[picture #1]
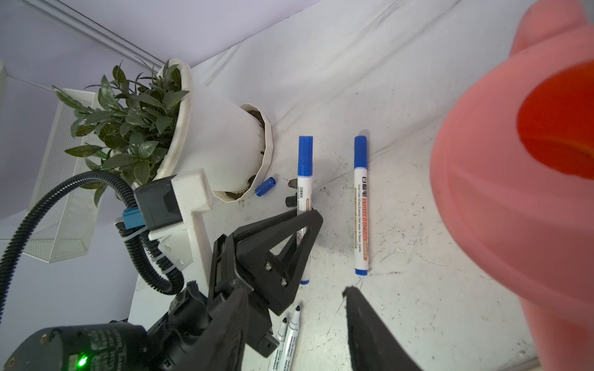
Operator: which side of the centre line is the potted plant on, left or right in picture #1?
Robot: left
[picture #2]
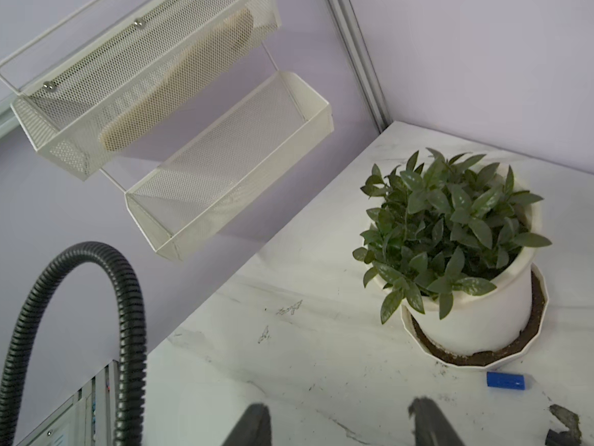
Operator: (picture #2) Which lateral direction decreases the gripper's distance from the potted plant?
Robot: right
